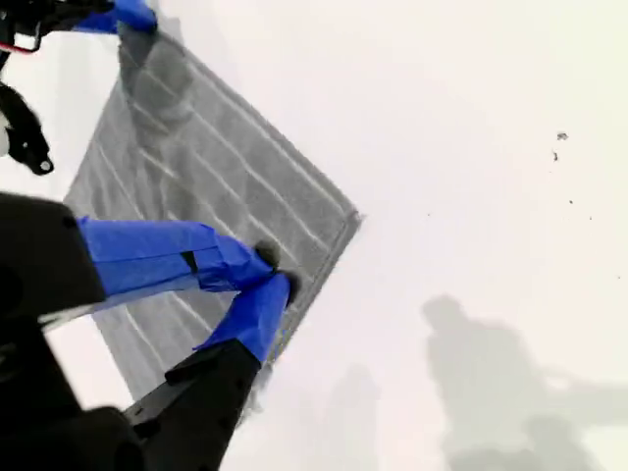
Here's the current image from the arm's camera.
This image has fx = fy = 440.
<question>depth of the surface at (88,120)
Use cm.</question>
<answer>The camera is 46.5 cm from the surface at (88,120).</answer>
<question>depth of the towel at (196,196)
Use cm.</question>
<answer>The camera is 34.9 cm from the towel at (196,196).</answer>
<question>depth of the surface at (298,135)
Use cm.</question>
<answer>The camera is 28.4 cm from the surface at (298,135).</answer>
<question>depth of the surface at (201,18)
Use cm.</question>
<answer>The camera is 34.1 cm from the surface at (201,18).</answer>
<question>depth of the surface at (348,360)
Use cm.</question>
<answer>The camera is 27.0 cm from the surface at (348,360).</answer>
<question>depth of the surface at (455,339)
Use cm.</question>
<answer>The camera is 22.6 cm from the surface at (455,339).</answer>
